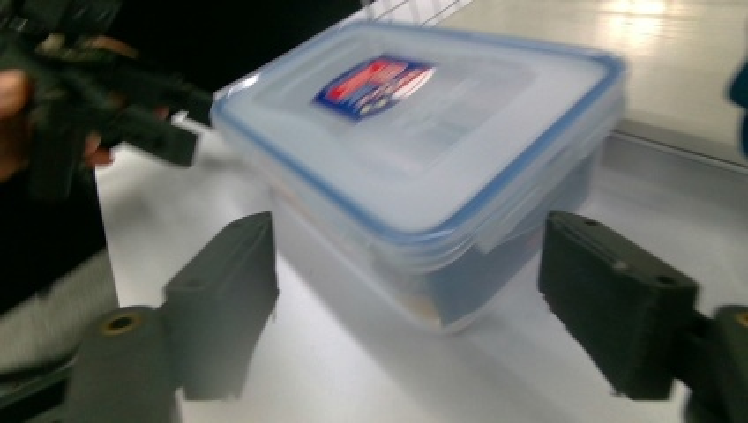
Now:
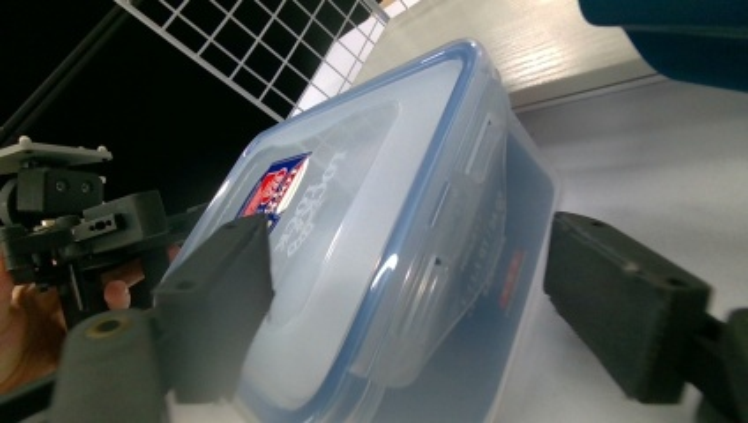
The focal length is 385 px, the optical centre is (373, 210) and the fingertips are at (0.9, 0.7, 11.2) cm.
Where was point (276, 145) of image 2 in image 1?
[388, 39]
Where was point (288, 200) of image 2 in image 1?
[410, 91]
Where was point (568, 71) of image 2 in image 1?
[662, 123]
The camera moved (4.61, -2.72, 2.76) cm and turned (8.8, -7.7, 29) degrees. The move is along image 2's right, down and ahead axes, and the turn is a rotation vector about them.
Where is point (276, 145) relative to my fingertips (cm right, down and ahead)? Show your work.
Same point in image 1: (388, 39)
Lens distortion: small
With the camera's turn undone = (388, 39) rotated by (-8.8, 7.7, -29) degrees = (369, 104)
Disparity in x = 369 − 276 = 93 px
Pixels from centre = 369 − 373 = -4 px
Depth = (focal length × move right − pixels from centre × move ahead) ÷ disparity = (385 × 4.61 − (-4) × 2.76) ÷ 93 = (1774.85 − (-11.04)) ÷ 93 = 1785.89 ÷ 93 = 19.2 cm
Right of the camera = (x − centre x) × depth ÷ focal length = (276 − 373) × 19.2 ÷ 385 = -4.8 cm
Down from the camera = (y − centre y) × depth ÷ focal length = (145 − 210) × 19.2 ÷ 385 = -3.2 cm
From the fingertips = (right, down, depth) − fingertips = (-4.8, -3.2, 19.2) − (0.9, 0.7, 11.2) = (-5.7, -3.9, 8.0) cm
Between the fingers? no
